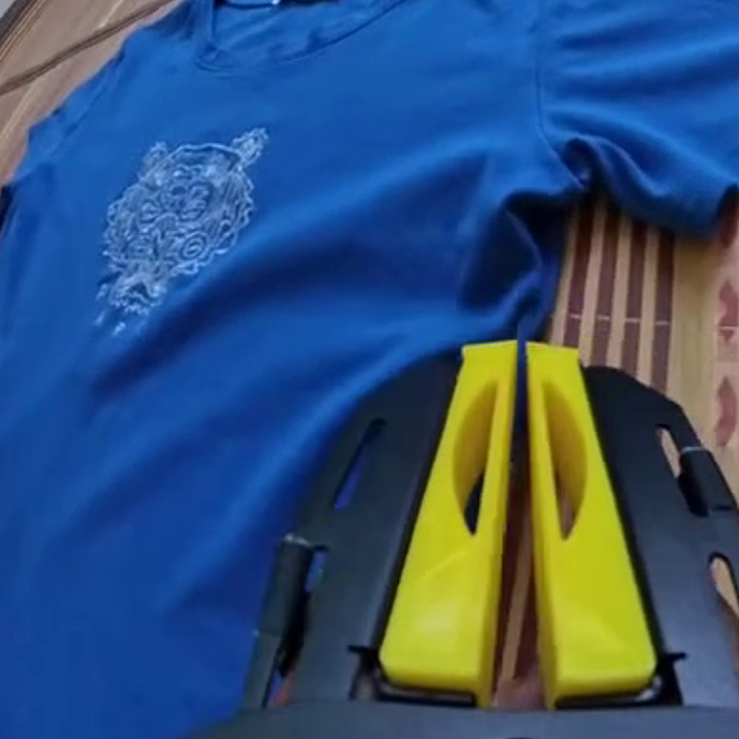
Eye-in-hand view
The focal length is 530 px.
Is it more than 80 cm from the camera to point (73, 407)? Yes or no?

no

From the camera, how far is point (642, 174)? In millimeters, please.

286 mm

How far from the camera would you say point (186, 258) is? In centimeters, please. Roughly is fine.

48 cm

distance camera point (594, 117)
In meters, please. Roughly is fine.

0.33 m

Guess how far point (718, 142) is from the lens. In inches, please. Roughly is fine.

11 in

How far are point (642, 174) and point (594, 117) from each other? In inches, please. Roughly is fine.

3 in

